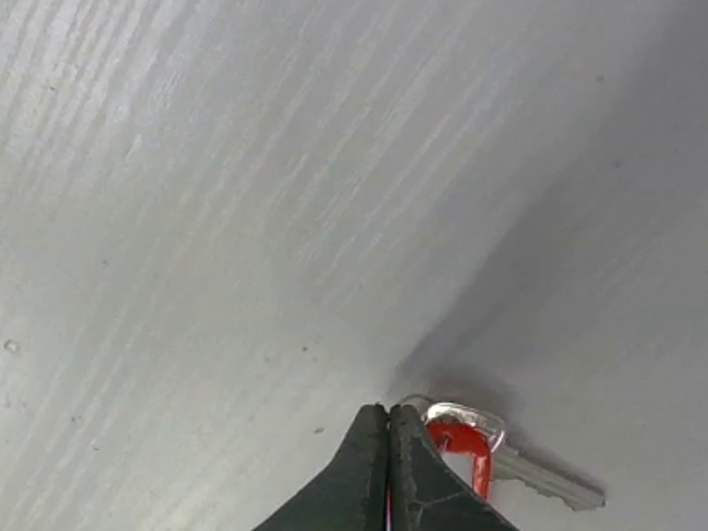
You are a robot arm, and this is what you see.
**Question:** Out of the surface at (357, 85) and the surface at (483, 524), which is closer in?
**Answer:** surface at (483, 524)

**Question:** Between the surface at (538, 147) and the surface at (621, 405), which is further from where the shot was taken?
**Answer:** surface at (621, 405)

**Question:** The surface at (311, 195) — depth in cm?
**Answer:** 14

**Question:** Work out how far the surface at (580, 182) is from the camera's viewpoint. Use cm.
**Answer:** 14

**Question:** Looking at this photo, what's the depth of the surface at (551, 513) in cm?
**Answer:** 17

